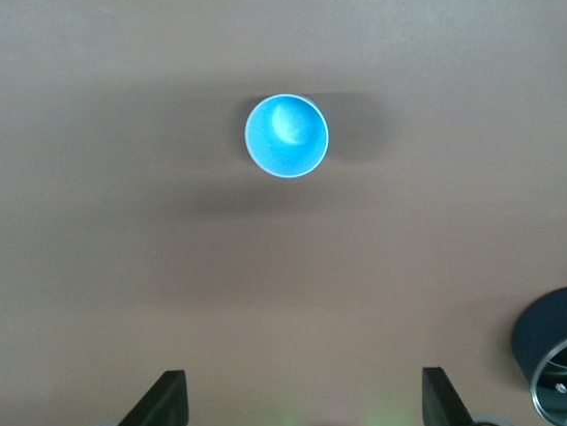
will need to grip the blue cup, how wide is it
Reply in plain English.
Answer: The real width of the blue cup is roughly 86 millimeters.
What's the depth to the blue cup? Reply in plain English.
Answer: The z-distance from the camera to the blue cup is 451 millimeters.
